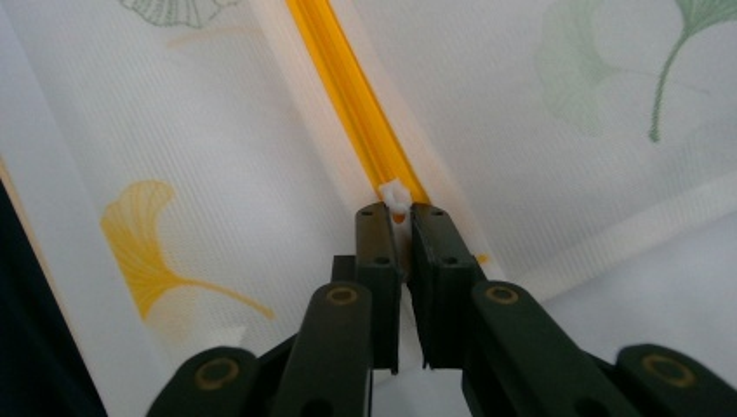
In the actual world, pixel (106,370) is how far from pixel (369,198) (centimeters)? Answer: 9.9 cm.
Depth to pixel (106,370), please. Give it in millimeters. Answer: 118 mm.
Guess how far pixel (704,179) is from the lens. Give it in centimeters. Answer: 12.9 cm.
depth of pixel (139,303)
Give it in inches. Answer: 4.7 in.
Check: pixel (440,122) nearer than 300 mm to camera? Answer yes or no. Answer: Yes.
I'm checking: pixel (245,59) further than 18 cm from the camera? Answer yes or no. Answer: No.
